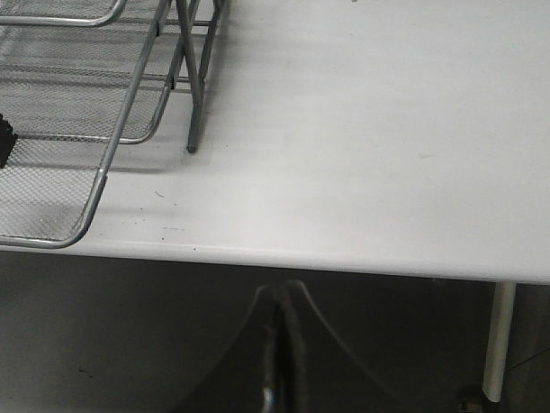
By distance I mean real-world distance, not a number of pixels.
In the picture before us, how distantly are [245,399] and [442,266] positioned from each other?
0.361 metres

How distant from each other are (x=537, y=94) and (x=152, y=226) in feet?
1.441

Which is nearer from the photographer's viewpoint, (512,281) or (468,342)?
(512,281)

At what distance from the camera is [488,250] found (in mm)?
399

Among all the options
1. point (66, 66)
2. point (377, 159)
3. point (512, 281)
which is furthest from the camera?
point (66, 66)

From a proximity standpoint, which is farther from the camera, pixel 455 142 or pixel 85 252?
pixel 455 142

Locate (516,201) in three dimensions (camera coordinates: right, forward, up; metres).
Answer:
(0.229, 0.424, 0.005)

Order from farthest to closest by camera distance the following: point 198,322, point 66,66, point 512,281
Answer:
1. point 198,322
2. point 66,66
3. point 512,281

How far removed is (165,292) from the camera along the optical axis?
103.6 cm

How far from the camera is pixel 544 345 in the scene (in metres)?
0.782

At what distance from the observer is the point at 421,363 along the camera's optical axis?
97.5 centimetres

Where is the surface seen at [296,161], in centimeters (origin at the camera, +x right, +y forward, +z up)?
(2.2, 45.4, 4.6)

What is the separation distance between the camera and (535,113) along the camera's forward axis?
1.578ft

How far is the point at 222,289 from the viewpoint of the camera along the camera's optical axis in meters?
0.987

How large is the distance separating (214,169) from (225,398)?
0.393m

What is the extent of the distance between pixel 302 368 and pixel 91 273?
1.060 m

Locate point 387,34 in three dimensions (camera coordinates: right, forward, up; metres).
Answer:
(0.140, 0.552, 0.214)

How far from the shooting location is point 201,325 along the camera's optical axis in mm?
1083

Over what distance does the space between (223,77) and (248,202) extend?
176 millimetres

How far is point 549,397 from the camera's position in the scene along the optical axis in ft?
2.689

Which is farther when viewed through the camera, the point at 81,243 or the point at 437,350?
the point at 437,350

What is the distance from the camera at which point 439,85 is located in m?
0.505

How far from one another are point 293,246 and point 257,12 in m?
0.341
